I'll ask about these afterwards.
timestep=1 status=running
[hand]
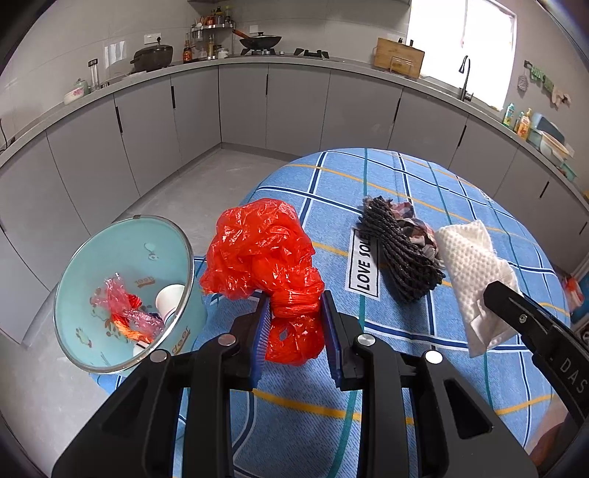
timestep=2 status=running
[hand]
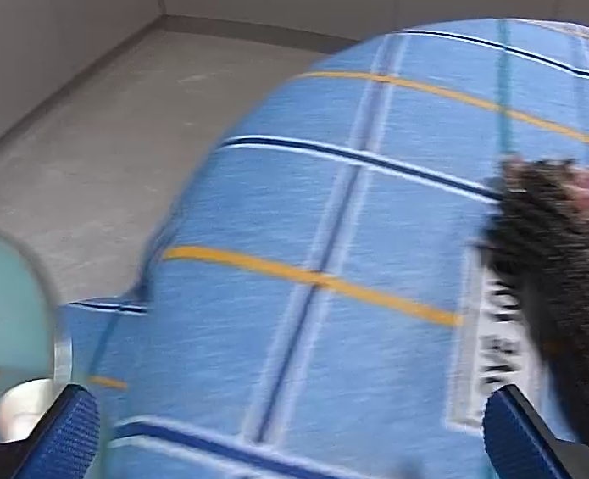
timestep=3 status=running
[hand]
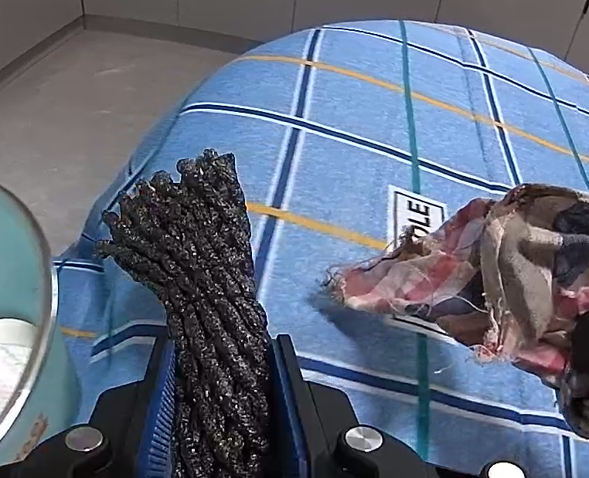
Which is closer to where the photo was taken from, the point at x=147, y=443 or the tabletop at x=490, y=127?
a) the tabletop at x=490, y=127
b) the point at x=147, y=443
b)
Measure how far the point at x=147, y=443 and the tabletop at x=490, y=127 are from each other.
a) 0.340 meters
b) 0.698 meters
a)
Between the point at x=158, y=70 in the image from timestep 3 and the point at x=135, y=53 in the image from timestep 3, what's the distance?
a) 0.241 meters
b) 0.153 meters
b)
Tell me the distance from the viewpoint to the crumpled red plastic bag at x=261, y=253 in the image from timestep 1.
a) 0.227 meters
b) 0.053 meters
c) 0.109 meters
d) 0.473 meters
c)
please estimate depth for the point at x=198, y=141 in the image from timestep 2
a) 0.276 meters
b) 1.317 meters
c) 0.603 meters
b)
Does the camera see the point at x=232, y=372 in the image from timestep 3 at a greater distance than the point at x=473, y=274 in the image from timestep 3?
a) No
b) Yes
a)
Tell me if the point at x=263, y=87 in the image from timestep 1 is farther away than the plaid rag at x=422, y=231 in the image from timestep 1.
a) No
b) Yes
b)
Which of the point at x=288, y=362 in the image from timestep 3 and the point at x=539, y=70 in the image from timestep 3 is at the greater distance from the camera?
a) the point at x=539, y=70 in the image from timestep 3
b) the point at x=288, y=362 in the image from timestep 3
a)
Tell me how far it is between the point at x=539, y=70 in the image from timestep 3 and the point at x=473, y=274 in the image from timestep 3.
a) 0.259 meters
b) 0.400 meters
b)
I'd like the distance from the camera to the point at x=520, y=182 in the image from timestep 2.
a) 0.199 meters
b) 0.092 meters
a)
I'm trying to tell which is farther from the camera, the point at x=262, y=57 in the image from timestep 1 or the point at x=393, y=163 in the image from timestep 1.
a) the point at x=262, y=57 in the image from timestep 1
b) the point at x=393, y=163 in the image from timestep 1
a)
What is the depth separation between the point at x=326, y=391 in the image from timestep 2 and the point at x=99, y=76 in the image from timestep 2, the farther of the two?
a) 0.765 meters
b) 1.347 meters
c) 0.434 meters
b)
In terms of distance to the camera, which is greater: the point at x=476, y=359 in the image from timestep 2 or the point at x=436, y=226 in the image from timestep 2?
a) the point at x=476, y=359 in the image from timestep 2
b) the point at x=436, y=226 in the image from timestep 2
b)
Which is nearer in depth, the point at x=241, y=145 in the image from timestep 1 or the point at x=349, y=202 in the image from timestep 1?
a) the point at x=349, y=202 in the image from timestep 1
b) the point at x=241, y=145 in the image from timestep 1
a)
